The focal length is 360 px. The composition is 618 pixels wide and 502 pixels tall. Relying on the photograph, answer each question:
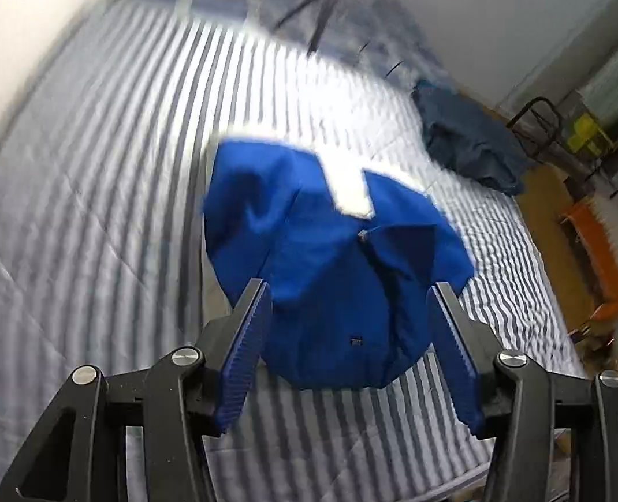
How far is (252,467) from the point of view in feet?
0.915

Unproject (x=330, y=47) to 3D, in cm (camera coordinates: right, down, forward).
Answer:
(4.3, -47.8, 74.0)

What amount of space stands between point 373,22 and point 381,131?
632 millimetres

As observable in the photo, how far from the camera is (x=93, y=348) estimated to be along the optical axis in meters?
0.268

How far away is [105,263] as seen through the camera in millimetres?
303

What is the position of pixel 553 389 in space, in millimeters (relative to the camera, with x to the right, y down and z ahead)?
(53, 34, 62)

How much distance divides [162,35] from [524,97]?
7.994 feet

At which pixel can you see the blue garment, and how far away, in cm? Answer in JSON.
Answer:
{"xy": [333, 271], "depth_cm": 31.7}

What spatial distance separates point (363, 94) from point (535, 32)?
1.812m

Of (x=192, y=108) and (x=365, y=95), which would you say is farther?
(x=365, y=95)

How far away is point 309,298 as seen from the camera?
299mm

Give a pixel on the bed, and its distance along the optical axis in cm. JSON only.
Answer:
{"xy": [73, 191], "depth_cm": 31.2}

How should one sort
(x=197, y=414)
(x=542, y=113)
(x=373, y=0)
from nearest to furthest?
(x=197, y=414), (x=373, y=0), (x=542, y=113)

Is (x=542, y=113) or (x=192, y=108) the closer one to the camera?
(x=192, y=108)

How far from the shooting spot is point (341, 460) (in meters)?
0.313

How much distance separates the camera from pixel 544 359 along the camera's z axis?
1.682ft

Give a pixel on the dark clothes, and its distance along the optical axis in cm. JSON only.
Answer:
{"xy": [471, 138], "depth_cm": 65.9}

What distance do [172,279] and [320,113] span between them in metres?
0.385

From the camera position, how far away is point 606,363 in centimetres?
111.0

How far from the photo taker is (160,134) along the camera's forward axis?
1.296 ft
